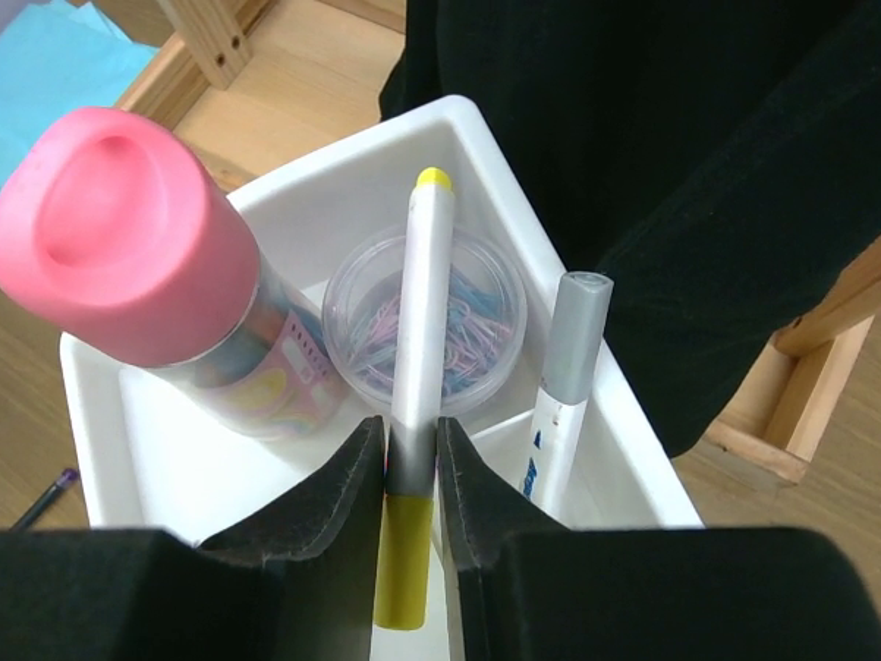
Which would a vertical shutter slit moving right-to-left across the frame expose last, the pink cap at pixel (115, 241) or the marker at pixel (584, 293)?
the pink cap
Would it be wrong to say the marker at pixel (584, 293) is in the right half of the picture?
no
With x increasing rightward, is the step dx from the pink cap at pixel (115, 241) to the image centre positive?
yes
